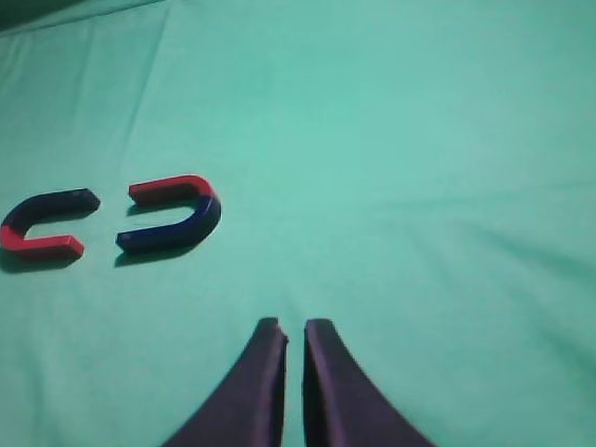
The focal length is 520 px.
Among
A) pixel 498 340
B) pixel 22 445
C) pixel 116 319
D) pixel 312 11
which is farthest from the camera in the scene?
pixel 312 11

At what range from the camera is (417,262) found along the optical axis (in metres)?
0.362

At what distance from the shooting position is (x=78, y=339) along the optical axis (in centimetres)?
39.6

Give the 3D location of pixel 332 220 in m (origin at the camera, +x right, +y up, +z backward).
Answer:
(0.027, 0.003, -0.402)

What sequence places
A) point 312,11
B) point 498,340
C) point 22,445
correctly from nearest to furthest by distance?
point 22,445 < point 498,340 < point 312,11

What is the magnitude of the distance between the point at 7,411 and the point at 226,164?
251mm

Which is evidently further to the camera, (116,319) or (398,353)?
(116,319)

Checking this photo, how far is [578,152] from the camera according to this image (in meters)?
0.379

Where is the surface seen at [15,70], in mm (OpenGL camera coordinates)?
(-370, 201, -675)

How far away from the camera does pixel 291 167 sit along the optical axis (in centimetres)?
44.4

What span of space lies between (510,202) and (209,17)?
16.86 inches

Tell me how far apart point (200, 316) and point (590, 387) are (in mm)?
251

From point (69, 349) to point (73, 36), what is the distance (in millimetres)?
469

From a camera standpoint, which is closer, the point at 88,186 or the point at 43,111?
the point at 88,186

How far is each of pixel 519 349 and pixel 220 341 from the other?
0.635 ft

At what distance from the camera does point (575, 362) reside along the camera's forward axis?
30.3cm

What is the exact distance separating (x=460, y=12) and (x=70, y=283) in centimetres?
43.6

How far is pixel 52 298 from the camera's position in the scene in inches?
16.79

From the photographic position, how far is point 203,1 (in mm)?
644

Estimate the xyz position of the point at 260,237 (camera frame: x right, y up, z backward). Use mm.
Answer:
(-30, -11, -410)

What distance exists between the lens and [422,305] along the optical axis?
344 mm

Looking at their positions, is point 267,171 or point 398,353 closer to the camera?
point 398,353

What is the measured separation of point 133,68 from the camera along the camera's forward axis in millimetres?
601
